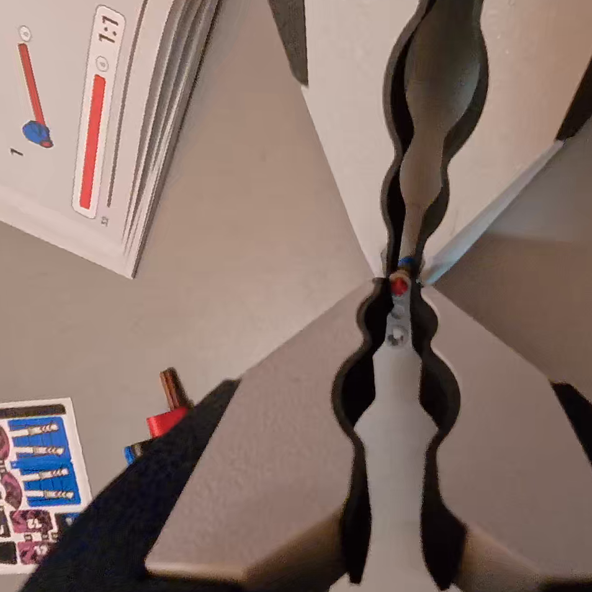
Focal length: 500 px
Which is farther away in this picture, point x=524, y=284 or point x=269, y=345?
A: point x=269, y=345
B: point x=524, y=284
A
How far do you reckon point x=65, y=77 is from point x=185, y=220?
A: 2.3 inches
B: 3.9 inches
A
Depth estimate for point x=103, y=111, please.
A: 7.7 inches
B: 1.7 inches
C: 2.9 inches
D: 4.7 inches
A
